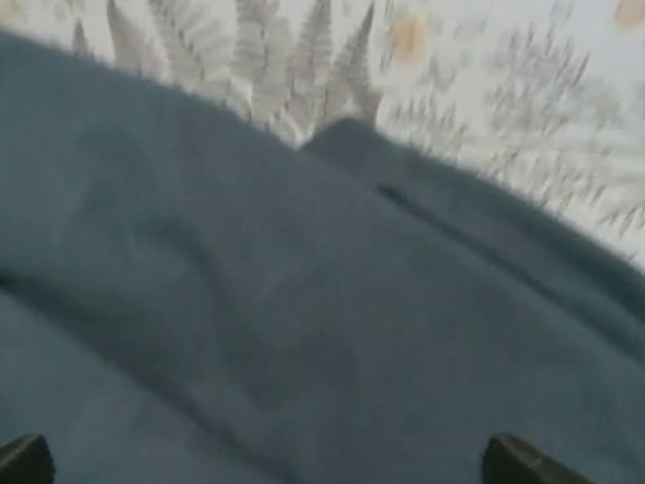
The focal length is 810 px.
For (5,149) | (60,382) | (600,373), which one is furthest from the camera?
(5,149)

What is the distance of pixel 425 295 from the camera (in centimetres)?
28.0

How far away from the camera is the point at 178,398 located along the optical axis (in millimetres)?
286

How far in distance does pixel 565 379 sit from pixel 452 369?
37 millimetres

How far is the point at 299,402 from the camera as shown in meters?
0.287

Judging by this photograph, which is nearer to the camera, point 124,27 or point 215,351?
point 215,351

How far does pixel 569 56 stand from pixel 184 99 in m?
0.138

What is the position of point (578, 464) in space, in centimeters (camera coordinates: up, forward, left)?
(-7.1, 25.6, -8.1)

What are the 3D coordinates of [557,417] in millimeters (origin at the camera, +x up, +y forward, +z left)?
(-57, 262, -76)

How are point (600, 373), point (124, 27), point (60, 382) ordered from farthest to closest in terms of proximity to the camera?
point (124, 27) → point (60, 382) → point (600, 373)

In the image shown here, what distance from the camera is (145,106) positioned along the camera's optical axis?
301mm

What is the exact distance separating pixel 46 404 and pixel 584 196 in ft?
0.653

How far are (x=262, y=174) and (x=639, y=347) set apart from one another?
0.138 m

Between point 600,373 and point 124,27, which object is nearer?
point 600,373

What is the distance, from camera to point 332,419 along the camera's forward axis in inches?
11.17

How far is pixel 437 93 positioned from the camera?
0.304 meters

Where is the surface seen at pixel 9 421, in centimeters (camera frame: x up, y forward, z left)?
(-6.3, 27.6, 11.2)

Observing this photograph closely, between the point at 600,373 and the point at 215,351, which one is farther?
the point at 215,351

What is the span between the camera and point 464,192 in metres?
0.291

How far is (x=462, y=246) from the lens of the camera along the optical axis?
284mm

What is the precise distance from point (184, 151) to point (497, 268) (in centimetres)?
11.6

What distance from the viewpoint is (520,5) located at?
30.5 centimetres

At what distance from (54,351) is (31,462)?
0.155 meters
